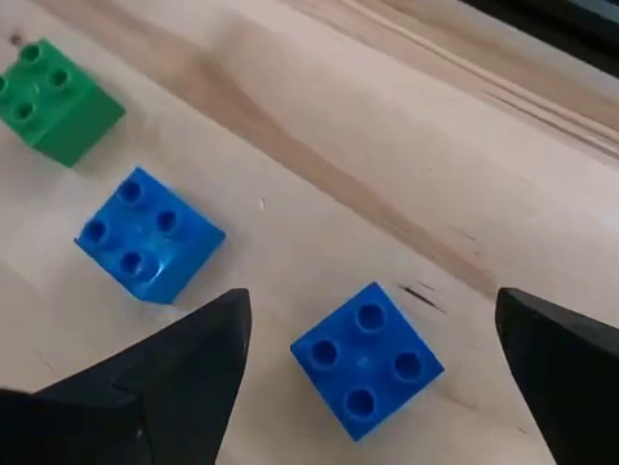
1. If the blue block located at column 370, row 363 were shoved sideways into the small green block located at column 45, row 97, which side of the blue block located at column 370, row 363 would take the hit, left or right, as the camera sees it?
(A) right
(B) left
B
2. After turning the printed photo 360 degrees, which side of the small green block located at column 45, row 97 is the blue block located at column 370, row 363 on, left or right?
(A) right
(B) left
A
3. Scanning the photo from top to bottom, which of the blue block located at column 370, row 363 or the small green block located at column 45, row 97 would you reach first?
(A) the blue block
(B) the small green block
B
